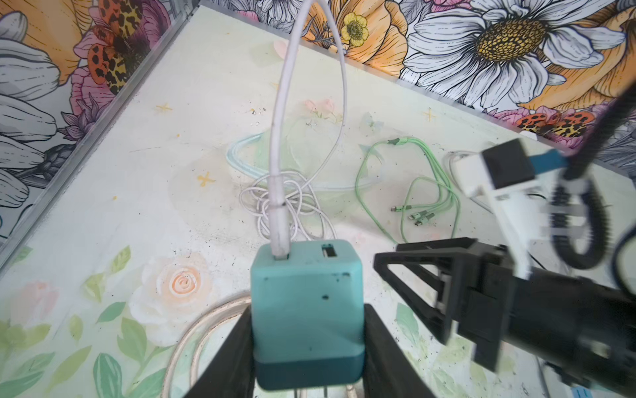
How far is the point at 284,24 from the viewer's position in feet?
1.632

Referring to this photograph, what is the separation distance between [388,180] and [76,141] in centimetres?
50.7

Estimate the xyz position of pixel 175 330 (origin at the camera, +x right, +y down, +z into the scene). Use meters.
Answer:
(-0.156, 0.151, 0.260)

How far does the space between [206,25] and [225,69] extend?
11.1 cm

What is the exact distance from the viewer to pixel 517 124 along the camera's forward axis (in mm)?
569

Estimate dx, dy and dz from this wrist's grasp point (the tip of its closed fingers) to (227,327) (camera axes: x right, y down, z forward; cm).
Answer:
(-10.0, 10.4, 17.8)

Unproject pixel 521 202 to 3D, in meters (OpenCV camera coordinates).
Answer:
(0.156, 0.008, 0.164)

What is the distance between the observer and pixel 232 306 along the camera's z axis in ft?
0.915

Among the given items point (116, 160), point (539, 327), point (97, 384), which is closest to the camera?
point (539, 327)

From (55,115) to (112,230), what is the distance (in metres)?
0.177

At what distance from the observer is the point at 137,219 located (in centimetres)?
29.2

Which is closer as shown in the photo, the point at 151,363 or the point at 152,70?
the point at 151,363

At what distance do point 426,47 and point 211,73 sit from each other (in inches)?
17.08

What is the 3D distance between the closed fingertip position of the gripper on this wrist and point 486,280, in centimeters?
12.9

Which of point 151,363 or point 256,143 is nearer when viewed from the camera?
point 151,363

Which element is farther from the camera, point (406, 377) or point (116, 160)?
point (116, 160)

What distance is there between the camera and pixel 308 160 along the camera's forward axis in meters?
0.380

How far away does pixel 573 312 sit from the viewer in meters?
0.137

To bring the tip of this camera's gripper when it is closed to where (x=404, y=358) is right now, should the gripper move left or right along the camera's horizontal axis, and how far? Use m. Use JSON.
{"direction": "right", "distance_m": 0.029}

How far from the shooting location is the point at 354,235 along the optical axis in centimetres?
35.0

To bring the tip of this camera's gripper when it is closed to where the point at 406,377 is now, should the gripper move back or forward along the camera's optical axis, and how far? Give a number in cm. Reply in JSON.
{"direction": "back", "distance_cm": 3.3}

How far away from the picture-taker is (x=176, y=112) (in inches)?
14.10

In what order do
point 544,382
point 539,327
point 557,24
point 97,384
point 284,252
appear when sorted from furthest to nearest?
1. point 557,24
2. point 544,382
3. point 97,384
4. point 539,327
5. point 284,252

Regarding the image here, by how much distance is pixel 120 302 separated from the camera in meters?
0.258

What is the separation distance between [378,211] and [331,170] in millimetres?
102

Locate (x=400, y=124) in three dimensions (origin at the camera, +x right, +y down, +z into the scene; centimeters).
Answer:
(18.7, -12.9, 45.8)

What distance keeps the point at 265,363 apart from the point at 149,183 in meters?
0.319
